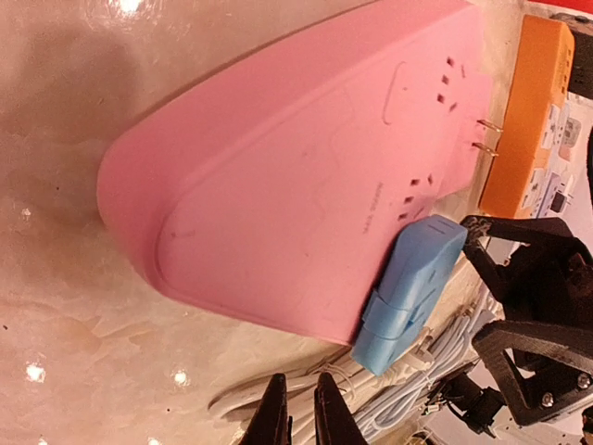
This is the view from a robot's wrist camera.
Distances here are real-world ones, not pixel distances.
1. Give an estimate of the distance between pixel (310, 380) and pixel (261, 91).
Somewhere around 0.173 meters.
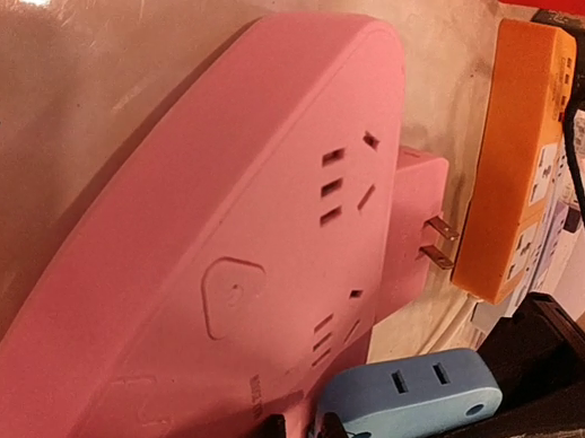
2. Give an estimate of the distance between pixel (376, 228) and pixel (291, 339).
Somewhere around 0.034 meters.
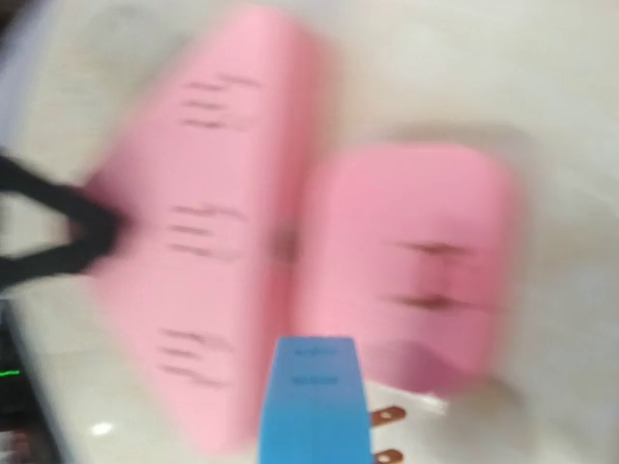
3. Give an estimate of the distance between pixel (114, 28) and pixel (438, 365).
Somewhere around 0.296 meters.
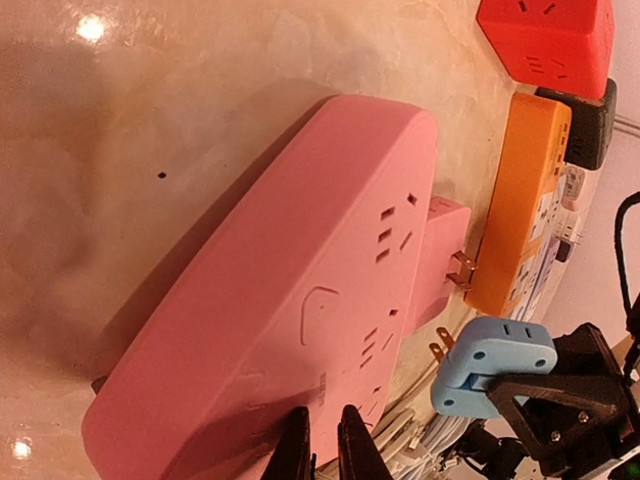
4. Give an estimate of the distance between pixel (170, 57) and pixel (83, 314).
Somewhere around 0.071 meters.
